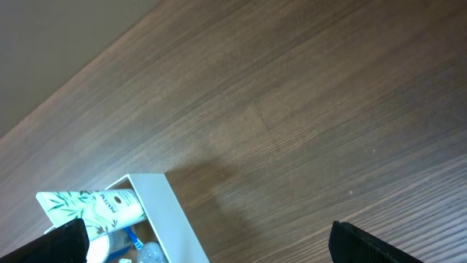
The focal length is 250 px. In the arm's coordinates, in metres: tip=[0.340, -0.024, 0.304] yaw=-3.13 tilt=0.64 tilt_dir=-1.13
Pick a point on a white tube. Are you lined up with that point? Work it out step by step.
White tube: pixel (109, 209)
Spot straight below the gripper: (275, 190)
Offset right in the picture ≈ -0.189 m
Offset up in the picture ≈ -0.021 m
Picture right, in the arm's axes = (cos(yaw), sin(yaw)) = (cos(-3.13), sin(-3.13)) = (-1.000, -0.012)
Picture up, in the arm's axes = (-sin(yaw), cos(yaw)) = (0.012, -1.000)
Move = offset right * picture right + offset up * picture up = -0.189 * (-1.000, -0.012) + (-0.021) * (0.012, -1.000) = (0.189, 0.023) m
New position = tip + move = (0.340, -0.024) + (0.189, 0.023) = (0.529, -0.001) m
Length of the move = sqrt(0.189^2 + 0.023^2) = 0.190 m
Lined up (within 0.02 m)? 0.190 >= 0.02, so no
